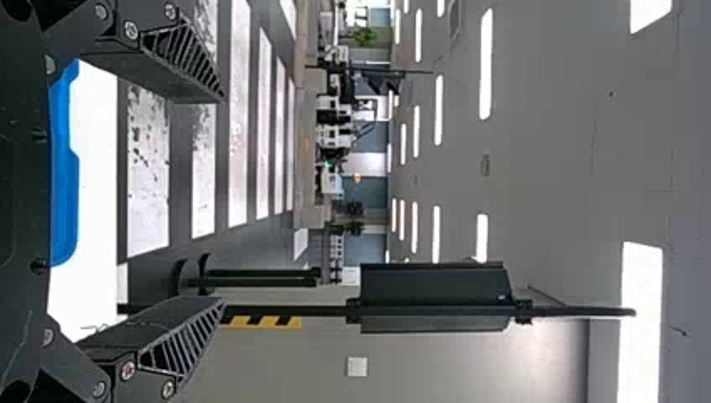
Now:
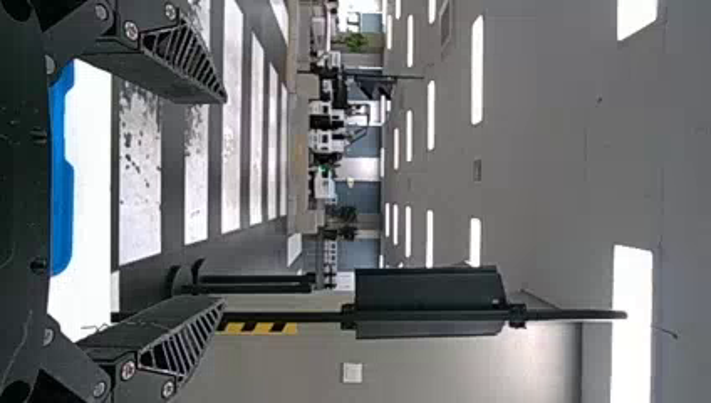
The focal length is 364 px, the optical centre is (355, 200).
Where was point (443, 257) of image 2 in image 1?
[449, 253]
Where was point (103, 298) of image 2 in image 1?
[109, 290]
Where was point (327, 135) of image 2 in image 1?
[334, 130]
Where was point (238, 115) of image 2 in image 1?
[246, 109]
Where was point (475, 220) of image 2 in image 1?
[482, 216]
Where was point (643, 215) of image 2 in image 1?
[653, 212]
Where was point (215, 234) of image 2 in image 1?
[222, 228]
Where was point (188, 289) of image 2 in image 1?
[195, 282]
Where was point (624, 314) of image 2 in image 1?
[633, 312]
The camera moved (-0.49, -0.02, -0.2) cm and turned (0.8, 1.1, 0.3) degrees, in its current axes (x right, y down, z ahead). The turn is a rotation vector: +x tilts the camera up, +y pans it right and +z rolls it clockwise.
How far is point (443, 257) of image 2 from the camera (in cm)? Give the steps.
Same point in image 1: (449, 253)
Lens distortion: small
With the camera's turn undone = (449, 253) rotated by (-0.8, -1.1, -0.3) degrees = (442, 257)
Shift in x = 442 - 443 = -1 px, too small to triangulate
Depth ≈ 583.3 cm
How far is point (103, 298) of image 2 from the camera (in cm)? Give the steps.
Same point in image 1: (109, 290)
Lens distortion: small
With the camera's turn undone = (109, 290) rotated by (-0.8, -1.1, -0.3) degrees = (98, 298)
Shift in x = 98 - 103 = -5 px, too small to triangulate
Depth ≈ 55.8 cm
